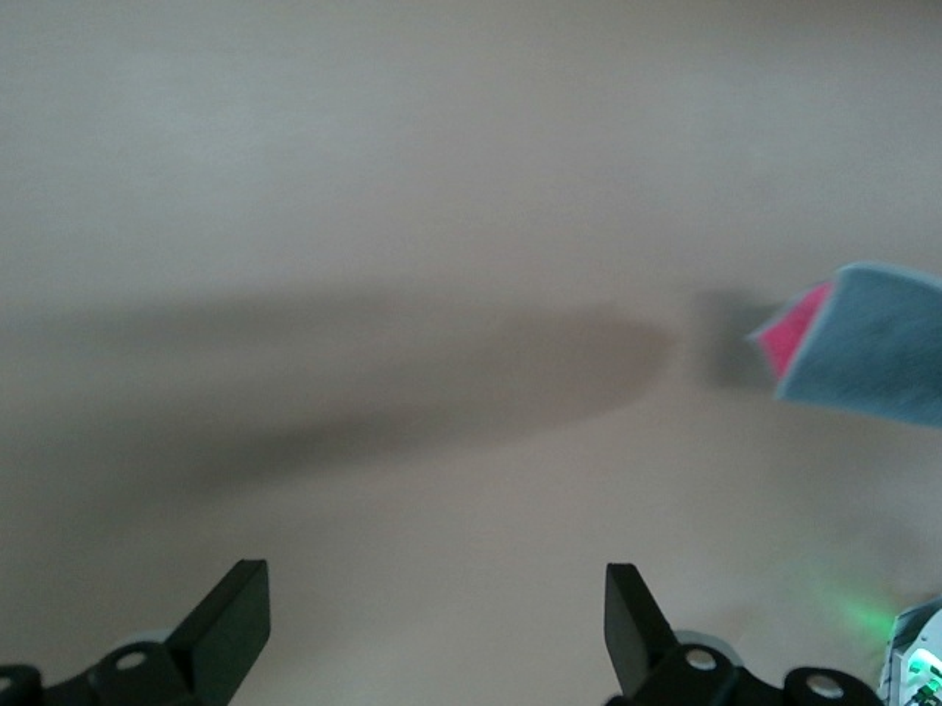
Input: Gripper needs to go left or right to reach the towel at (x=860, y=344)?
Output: right
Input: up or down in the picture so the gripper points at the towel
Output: up
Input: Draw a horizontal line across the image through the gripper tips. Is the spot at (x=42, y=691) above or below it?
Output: below
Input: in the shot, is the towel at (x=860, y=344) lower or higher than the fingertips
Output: higher
